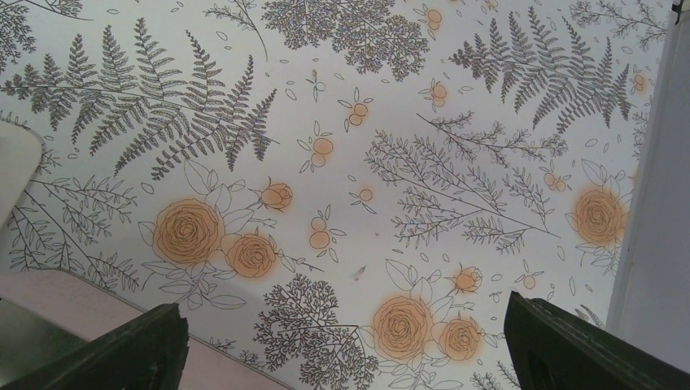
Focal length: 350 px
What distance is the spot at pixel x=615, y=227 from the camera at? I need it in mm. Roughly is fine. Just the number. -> 263
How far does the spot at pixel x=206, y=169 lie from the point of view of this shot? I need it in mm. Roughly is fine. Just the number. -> 217
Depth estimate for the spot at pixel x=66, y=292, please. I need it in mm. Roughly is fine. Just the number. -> 190
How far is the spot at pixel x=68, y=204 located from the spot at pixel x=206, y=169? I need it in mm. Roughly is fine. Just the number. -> 79
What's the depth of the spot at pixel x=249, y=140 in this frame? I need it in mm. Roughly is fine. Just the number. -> 224
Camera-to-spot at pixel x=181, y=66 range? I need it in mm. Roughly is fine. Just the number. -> 222
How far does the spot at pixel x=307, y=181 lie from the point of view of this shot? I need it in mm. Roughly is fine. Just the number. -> 227
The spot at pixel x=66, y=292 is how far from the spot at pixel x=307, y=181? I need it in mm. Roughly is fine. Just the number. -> 147
